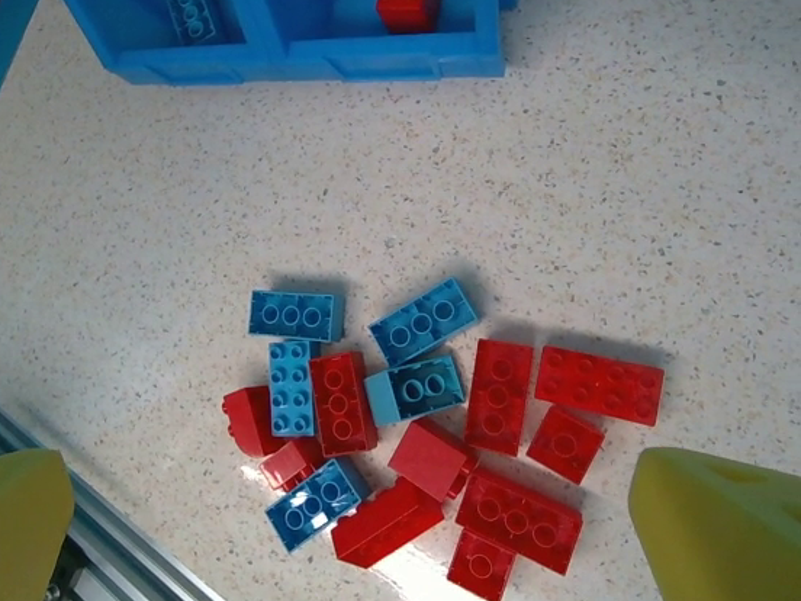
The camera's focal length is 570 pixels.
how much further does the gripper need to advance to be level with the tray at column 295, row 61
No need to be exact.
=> 33 cm or so.
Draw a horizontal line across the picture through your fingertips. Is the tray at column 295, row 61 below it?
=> No.
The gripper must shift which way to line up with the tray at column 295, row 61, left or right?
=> Hmm, left.
